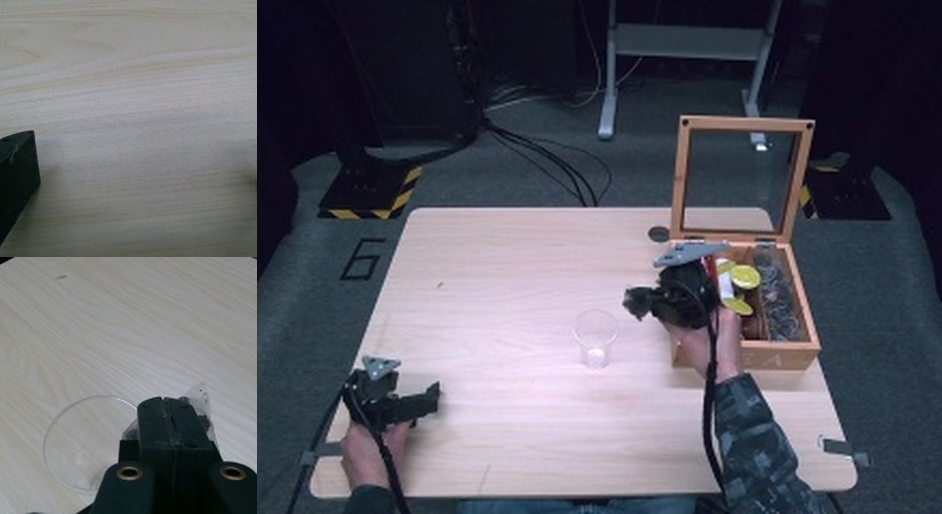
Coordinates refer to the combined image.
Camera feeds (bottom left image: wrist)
Input: Let me know the depth of pixel [230, 287]. Use centimeters. Answer in JSON.
Output: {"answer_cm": 42.7}
Input: Of the two, pixel [206, 333] and the plastic cup located at [83, 441], which one is farther back? Answer in JSON.
Output: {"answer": "pixel [206, 333]"}
Input: How far does the camera sit from pixel [137, 471] in centimeters? Answer in JSON.
Output: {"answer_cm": 7.4}
Input: What's the camera's distance to pixel [76, 497] in centimeters? Answer in JSON.
Output: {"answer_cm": 27.2}
Input: How far from the camera would you say pixel [50, 259] is in centimeters? Answer in JSON.
Output: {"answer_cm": 50.9}
Input: Compute the norm of the vector from pixel [206, 333] to the plastic cup located at [83, 441]. Use centimeters. Answer in JSON.
Output: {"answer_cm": 22.2}
